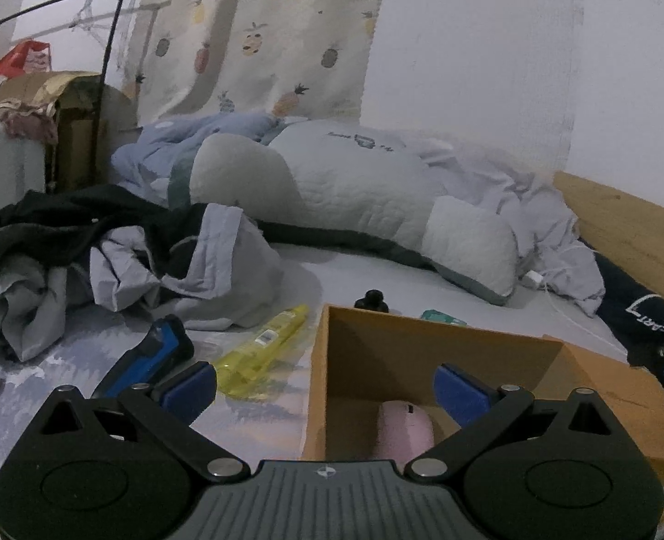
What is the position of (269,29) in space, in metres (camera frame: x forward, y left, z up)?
(1.138, 0.250, 0.984)

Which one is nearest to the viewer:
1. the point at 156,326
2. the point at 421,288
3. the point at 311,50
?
the point at 156,326

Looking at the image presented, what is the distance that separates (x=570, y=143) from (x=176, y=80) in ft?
5.996

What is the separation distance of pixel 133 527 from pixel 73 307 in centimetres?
47.2

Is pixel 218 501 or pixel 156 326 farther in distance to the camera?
pixel 156 326

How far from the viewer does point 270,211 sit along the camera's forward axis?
658 mm

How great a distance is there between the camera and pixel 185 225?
43.8 centimetres

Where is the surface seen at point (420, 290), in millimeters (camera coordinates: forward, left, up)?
(675, -178, -39)

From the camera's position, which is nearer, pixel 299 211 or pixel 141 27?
pixel 299 211

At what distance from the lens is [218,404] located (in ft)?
1.003

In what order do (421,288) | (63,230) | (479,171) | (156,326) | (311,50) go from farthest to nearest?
(311,50)
(479,171)
(421,288)
(63,230)
(156,326)

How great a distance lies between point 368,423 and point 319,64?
1.324m

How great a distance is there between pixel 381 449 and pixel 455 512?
0.836 ft

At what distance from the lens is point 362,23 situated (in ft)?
3.780

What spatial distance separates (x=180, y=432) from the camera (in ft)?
0.221

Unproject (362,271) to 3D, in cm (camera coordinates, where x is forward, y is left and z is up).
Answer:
(70.1, -6.1, -0.2)

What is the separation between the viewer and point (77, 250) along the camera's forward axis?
14.71 inches

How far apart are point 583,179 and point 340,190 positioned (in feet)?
4.042

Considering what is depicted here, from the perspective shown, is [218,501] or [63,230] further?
[63,230]

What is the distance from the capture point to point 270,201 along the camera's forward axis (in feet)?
2.084

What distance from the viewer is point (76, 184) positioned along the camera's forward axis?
3.528 ft

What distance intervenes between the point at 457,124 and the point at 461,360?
1.281 meters

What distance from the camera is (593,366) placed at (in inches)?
16.17
